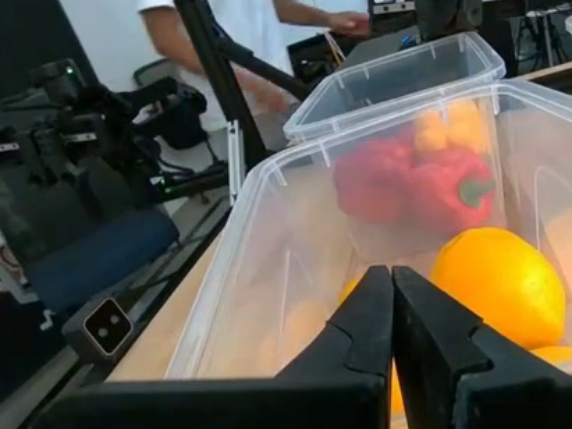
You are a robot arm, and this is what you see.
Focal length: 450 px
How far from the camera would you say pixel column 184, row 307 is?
approx. 50.2 cm
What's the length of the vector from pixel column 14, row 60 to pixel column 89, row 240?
approx. 109.1 cm
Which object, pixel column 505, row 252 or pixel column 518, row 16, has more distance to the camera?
pixel column 518, row 16
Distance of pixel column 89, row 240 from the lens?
approx. 199.6 cm
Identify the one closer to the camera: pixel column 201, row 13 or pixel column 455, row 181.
pixel column 455, row 181
